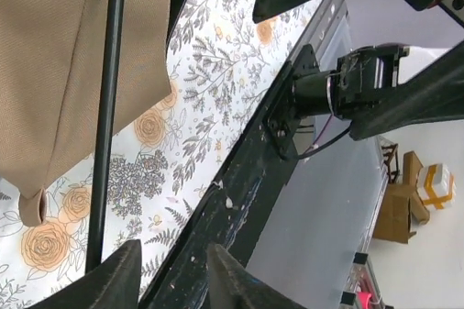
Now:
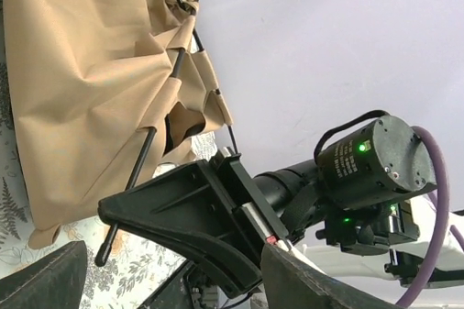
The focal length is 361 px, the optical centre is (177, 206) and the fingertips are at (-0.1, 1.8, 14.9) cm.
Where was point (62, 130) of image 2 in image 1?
out of view
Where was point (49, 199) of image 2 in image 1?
[8, 169]
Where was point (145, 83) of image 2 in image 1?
out of view
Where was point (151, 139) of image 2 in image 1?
out of view
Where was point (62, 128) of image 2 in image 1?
out of view
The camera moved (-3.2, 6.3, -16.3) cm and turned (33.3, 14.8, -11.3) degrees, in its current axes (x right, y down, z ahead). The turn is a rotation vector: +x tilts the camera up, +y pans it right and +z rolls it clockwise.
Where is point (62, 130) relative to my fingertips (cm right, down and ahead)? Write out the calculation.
Match in image 1: out of view, so can't triangulate
Estimated depth ≈ 30.7 cm
Right of the camera = (x - centre x) × depth / focal length = (62 - 177) × 30.7 / 361 = -9.8 cm
Down from the camera = (y - centre y) × depth / focal length = (130 - 206) × 30.7 / 361 = -6.5 cm
Offset = (right, down, depth) - fingertips = (-9.8, -6.5, 30.7) - (-0.1, 1.8, 14.9) = (-9.7, -8.3, 15.8) cm
Between the fingers? no
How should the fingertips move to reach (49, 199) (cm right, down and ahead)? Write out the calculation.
Match in image 1: (8, 169)
Lens distortion: small
Without the rotation = (8, 169) rotated by (-33.3, -14.8, 11.3) degrees = (-161, 351)
Parallax in x = -161 - 49 = -210 px
Pixels from centre = -161 - 177 = -338 px
Depth = (focal length × move right - pixels from centre × move ahead) / parallax = (361 × (-3.2) - (-338) × (-16.3)) / (-210) = (-1155.2 - 5509.4) / (-210) = -6664.6 / (-210) = 31.7 cm
Right of the camera = (x - centre x) × depth / focal length = (49 - 177) × 31.7 / 361 = -11.2 cm
Down from the camera = (y - centre y) × depth / focal length = (199 - 206) × 31.7 / 361 = -0.6 cm
Offset = (right, down, depth) - fingertips = (-11.2, -0.6, 31.7) - (-0.1, 1.8, 14.9) = (-11.1, -2.4, 16.8) cm
Between the fingers? no
